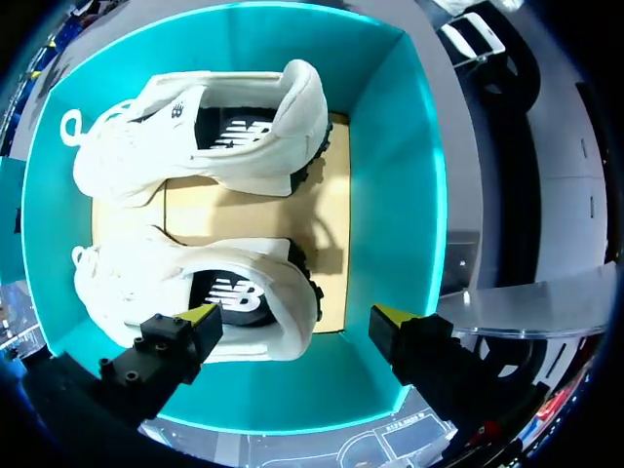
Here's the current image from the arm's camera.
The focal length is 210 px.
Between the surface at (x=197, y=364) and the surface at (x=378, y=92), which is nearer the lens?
surface at (x=197, y=364)

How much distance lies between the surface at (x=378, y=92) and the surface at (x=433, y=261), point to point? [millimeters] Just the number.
147

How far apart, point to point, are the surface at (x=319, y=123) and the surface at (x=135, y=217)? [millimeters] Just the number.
233

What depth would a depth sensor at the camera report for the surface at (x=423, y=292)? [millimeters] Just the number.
104

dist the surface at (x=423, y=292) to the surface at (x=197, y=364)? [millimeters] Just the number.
123

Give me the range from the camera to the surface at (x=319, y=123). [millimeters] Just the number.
118

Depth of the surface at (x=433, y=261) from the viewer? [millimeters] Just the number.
99

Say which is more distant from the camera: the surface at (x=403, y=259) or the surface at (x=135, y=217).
surface at (x=135, y=217)

